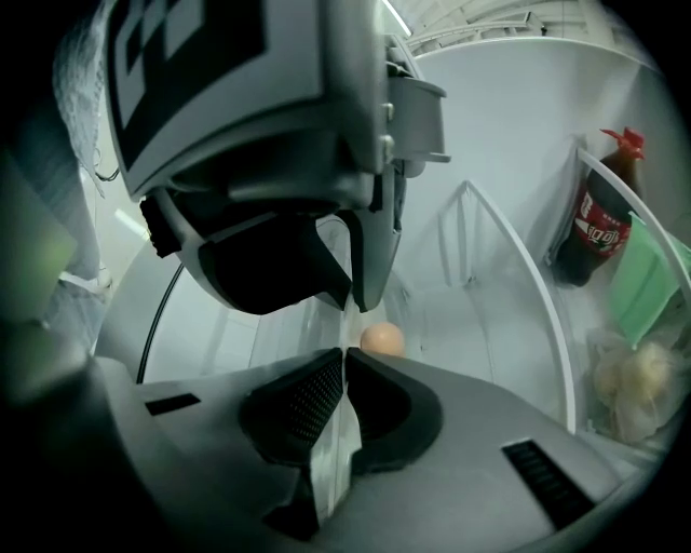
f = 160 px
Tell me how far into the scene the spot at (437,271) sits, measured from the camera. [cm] 32.3 centimeters.
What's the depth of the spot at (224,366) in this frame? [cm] 15.6 centimeters.
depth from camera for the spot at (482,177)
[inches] 5.9 inches.
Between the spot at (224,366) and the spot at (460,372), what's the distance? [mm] 416 millimeters.
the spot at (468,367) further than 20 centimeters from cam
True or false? True.
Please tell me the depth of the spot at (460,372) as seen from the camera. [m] 0.272 meters.
